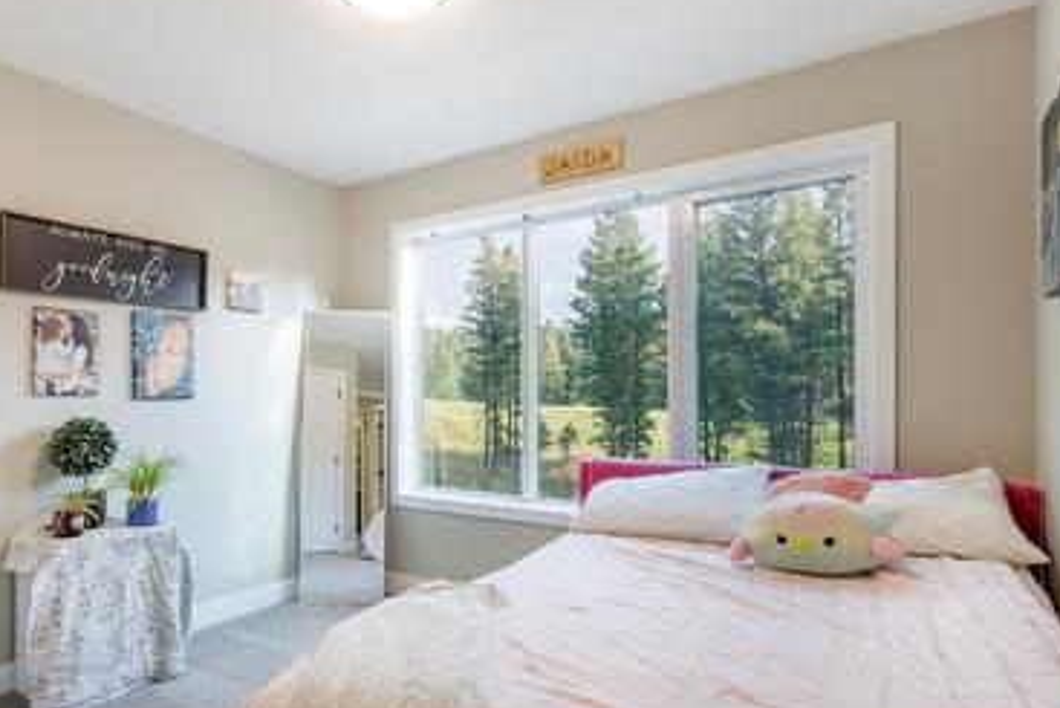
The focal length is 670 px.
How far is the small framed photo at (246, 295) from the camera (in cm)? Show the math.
Endpoints: (244, 272), (244, 313)
Real size ≈ 22.5 cm
Size in pixels = 313 − 272 = 41 px
Distance = focal length × real size / size in pixels = 670 × 22.5 / 41 = 367.7 cm
